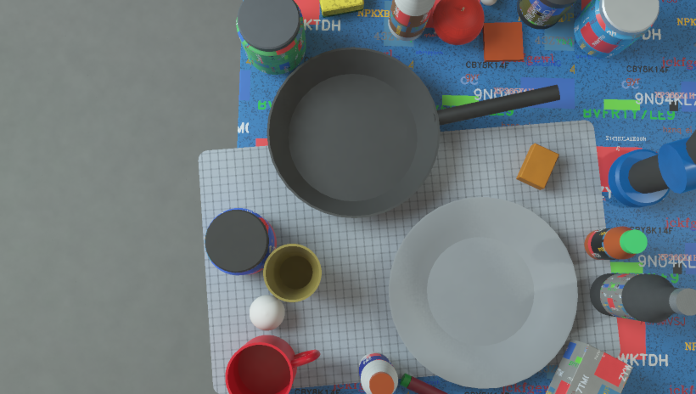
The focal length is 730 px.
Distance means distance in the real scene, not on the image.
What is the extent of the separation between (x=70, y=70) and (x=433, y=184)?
127.4 cm

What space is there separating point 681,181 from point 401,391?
460 millimetres

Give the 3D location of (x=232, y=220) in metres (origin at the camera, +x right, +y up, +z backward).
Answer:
(-0.149, -0.030, -0.936)

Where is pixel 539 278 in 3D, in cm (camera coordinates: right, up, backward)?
(27.1, -11.5, -102.7)

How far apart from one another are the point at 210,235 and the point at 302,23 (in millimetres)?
305

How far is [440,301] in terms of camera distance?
3.361 ft

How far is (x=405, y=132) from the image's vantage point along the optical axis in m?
1.05

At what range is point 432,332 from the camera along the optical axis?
101.6cm

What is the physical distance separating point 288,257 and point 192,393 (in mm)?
979

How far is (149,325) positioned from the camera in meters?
1.87

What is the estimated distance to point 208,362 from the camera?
1.86 m

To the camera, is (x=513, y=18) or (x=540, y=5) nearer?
(x=540, y=5)

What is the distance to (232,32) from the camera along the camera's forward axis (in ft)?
6.39

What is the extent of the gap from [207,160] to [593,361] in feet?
1.95

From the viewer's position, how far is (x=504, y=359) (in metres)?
1.01

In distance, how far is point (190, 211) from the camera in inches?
74.76

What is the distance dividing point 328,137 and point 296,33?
6.51 inches

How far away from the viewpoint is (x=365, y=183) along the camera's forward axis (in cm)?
103.9

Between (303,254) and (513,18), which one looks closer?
(303,254)

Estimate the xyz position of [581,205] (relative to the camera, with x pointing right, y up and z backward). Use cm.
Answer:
(33.7, -1.2, -104.5)
